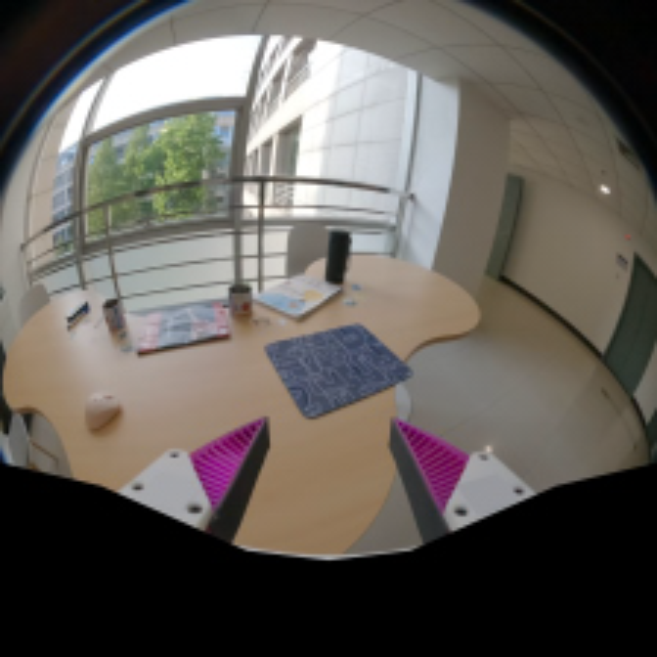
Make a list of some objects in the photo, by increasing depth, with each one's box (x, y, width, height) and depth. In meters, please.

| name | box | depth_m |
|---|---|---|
| patterned cup | [103, 299, 23, 35] | 0.588 |
| dark blue mouse pad | [264, 323, 150, 96] | 0.597 |
| magazine | [138, 302, 91, 53] | 0.670 |
| patterned cup | [229, 285, 23, 29] | 0.695 |
| magazine | [255, 276, 88, 44] | 0.857 |
| black cylindrical speaker | [326, 232, 26, 53] | 0.933 |
| white chair | [287, 223, 41, 56] | 1.681 |

